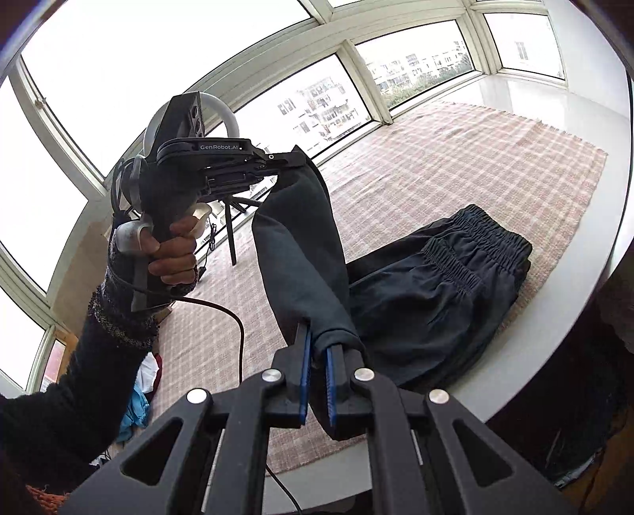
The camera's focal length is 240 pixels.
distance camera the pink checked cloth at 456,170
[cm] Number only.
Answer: 44.3
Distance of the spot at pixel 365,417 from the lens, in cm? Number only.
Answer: 6.3
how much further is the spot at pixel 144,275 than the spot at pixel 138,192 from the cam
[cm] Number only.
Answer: 2.6
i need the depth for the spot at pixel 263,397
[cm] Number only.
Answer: 6.7
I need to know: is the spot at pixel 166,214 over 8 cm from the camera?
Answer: Yes
